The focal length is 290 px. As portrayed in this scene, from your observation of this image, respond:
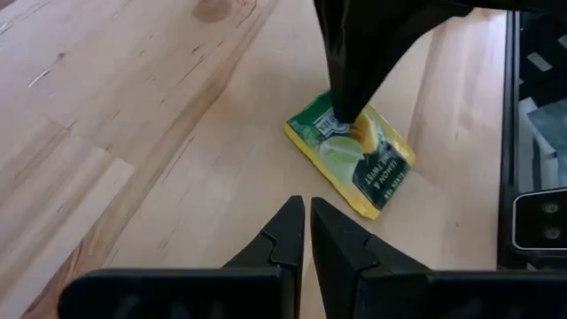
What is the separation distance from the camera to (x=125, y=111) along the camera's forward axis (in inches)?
5.22

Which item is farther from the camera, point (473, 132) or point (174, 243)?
point (473, 132)

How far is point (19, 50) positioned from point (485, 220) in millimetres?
288

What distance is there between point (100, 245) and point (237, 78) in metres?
0.106

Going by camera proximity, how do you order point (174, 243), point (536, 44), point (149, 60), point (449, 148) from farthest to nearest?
point (536, 44), point (449, 148), point (149, 60), point (174, 243)

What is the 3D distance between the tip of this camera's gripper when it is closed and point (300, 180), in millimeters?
49

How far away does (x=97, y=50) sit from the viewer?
0.448 feet

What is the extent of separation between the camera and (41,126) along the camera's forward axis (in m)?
0.117

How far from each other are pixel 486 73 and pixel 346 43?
0.211 m

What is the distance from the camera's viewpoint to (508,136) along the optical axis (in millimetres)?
254

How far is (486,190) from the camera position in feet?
0.719

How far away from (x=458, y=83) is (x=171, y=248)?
26.2cm

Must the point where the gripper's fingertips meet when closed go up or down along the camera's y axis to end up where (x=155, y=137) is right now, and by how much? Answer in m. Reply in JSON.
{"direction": "up", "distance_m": 0.030}

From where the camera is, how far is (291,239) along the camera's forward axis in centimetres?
7.0

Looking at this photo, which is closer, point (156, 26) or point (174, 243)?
point (174, 243)

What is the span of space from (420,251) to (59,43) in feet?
0.722

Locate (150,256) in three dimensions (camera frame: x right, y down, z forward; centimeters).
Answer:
(-5.6, 3.9, 11.8)

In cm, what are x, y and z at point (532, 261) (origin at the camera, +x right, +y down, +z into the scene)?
(15.9, 6.4, 18.3)

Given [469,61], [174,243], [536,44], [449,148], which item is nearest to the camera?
[174,243]

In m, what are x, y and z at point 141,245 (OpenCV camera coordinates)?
(-0.060, 0.035, 0.118)

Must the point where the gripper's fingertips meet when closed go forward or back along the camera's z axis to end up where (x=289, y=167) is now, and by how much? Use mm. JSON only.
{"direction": "forward", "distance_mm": 47}

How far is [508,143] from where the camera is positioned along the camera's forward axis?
25.1cm

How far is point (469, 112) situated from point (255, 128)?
0.196 metres

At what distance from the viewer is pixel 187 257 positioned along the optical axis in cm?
12.3

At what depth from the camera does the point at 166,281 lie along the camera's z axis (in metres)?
0.034

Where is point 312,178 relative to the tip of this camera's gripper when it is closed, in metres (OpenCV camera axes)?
(0.005, -0.010, 0.051)

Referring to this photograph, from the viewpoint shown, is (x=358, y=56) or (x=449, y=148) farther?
(x=449, y=148)
